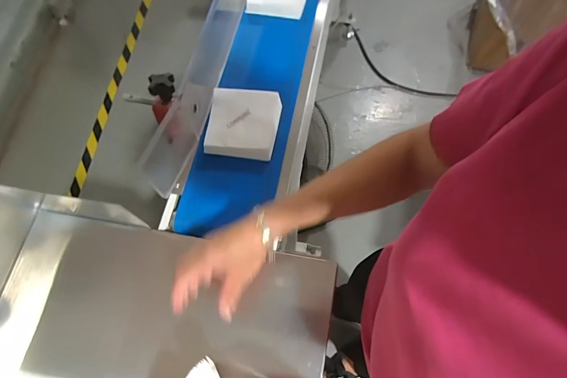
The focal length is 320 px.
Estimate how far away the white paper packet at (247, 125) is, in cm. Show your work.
Edges: (208, 118), (278, 128)
True span ≈ 12.4 cm
Span in the image = √((278 - 208)² + (128 - 118)²) = 71 px
Depth = focal length · true span / span in the image = 320 · 12.4 / 71 = 55.9 cm
